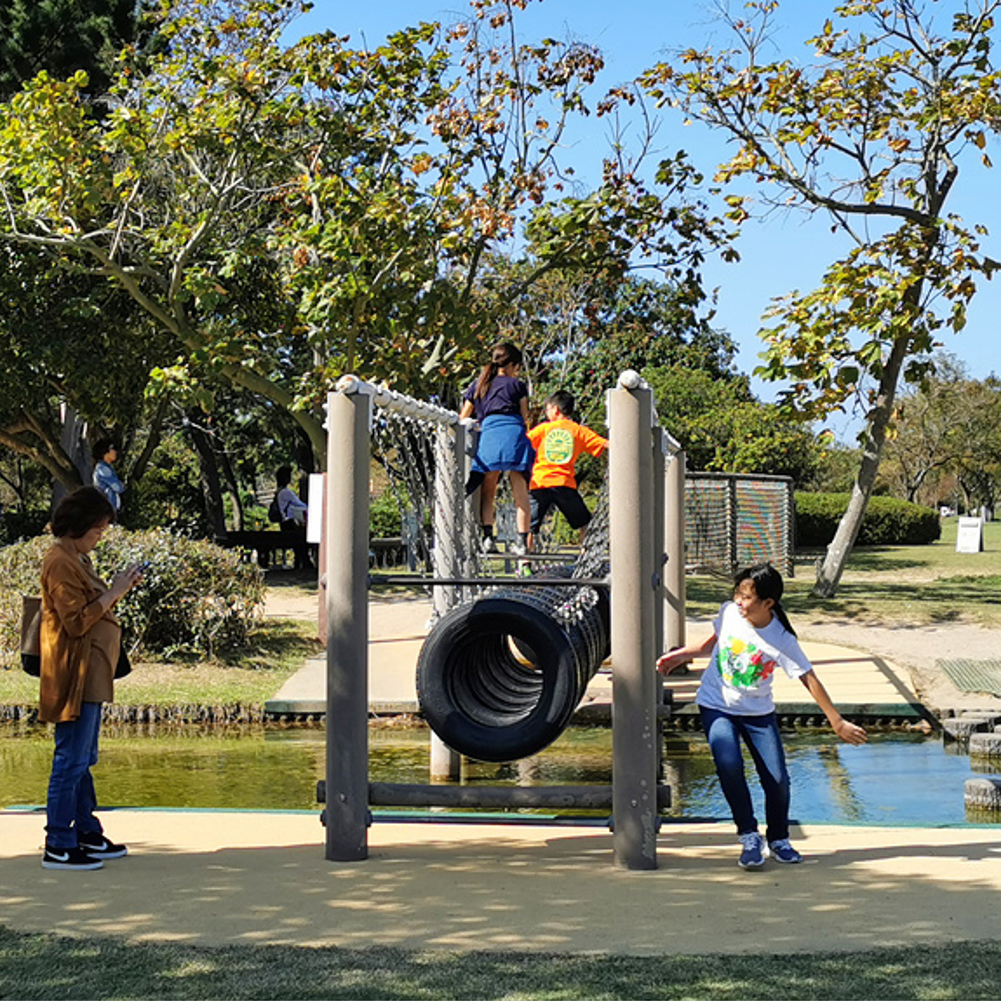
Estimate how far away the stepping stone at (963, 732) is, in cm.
1194.5
